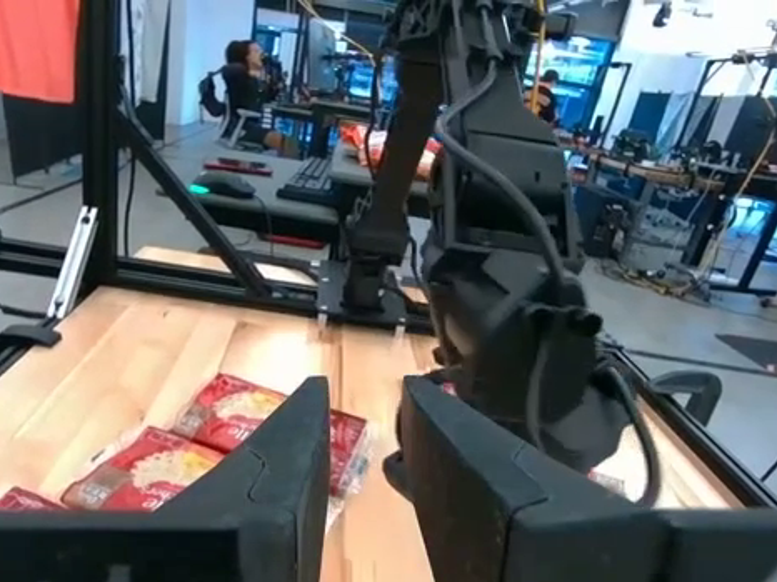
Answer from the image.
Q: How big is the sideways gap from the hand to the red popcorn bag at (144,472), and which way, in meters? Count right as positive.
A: -0.146
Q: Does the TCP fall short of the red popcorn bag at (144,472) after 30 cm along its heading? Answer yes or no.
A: No
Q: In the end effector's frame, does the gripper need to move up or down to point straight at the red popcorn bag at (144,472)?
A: down
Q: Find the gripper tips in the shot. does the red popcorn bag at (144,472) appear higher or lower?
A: Lower
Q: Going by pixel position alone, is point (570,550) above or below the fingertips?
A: Below
